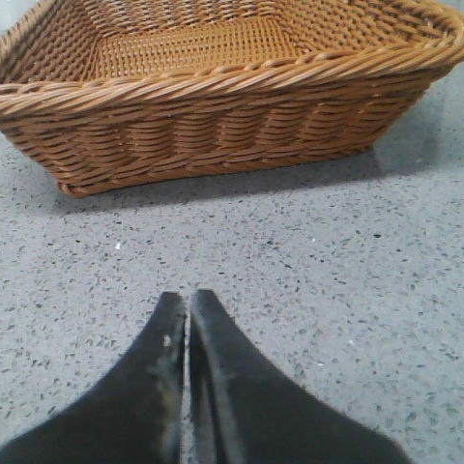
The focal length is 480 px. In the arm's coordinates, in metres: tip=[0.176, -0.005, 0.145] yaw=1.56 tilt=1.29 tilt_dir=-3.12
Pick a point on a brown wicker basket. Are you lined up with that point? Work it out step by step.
Brown wicker basket: at (212, 107)
Where the gripper would land, going straight down: (191, 438)
Offset right in the picture ≈ 0.015 m
Offset up in the picture ≈ 0.120 m
Picture right, in the arm's axes = (cos(yaw), sin(yaw)) = (cos(1.56), sin(1.56)) = (0.011, 1.000)
Picture up, in the arm's axes = (-sin(yaw), cos(yaw)) = (-1.000, 0.011)
Move = offset right * picture right + offset up * picture up = 0.015 * (0.011, 1.000) + 0.120 * (-1.000, 0.011) = (-0.120, 0.016) m
Goal = tip + move = (0.176, -0.005) + (-0.120, 0.016) = (0.056, 0.011) m
Length of the move = sqrt((-0.120)^2 + 0.016^2) = 0.121 m
Lined up (within 0.02 m)? 0.121 >= 0.02, so no
